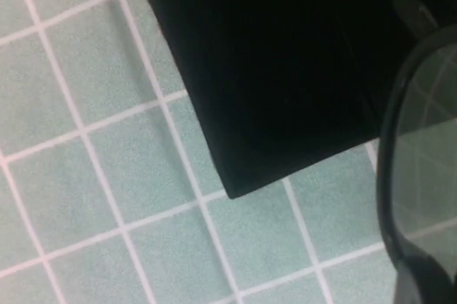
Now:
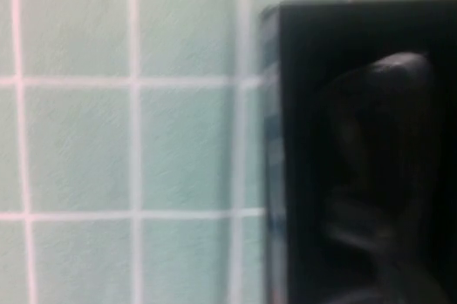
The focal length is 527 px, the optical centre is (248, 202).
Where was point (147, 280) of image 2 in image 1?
[76, 95]
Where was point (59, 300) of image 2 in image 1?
[15, 135]
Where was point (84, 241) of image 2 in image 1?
[15, 80]
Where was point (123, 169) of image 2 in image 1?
[22, 9]
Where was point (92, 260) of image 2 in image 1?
[27, 93]
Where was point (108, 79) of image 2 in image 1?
out of view
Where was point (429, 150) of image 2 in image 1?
out of view
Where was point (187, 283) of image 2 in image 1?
[108, 87]
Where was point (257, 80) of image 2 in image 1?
out of view
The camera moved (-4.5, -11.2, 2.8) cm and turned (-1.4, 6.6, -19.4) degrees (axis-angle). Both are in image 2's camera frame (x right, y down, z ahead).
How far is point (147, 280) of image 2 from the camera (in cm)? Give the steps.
In image 1: (76, 95)
Lens distortion: small
With the camera's turn undone = (76, 95) rotated by (1.4, -6.6, 19.4) degrees = (56, 13)
Disparity in y = 13 − 280 = -267 px
Pixels from centre = 13 − 202 = -189 px
Depth = (focal length × move down − pixels from centre × move ahead) / disparity = (527 × (-11.2) − (-189) × 2.8) / (-267) = (-5902.4 − (-529.2)) / (-267) = -5373.2 / (-267) = 20.1 cm
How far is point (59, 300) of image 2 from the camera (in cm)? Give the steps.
In image 1: (15, 135)
Lens distortion: small
With the camera's turn undone = (15, 135) rotated by (1.4, -6.6, 19.4) degrees = (-21, 29)
Disparity in y = 29 − 300 = -271 px
Pixels from centre = 29 − 202 = -173 px
Depth = (focal length × move down − pixels from centre × move ahead) / disparity = (527 × (-11.2) − (-173) × 2.8) / (-271) = (-5902.4 − (-484.4)) / (-271) = -5418 / (-271) = 20.0 cm
